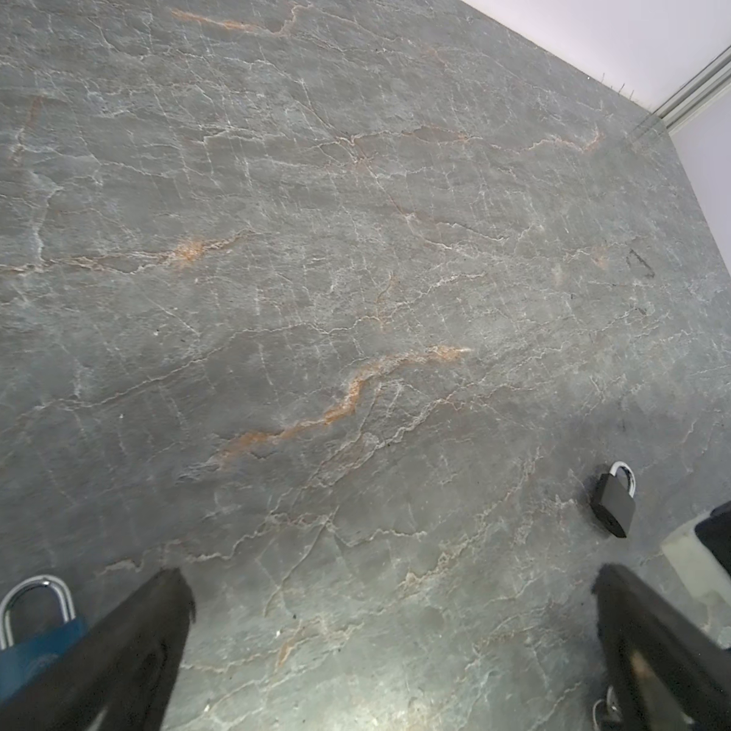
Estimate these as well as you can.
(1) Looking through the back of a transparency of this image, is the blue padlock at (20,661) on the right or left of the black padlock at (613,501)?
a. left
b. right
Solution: b
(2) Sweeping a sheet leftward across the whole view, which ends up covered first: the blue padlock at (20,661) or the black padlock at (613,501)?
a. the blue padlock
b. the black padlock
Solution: b
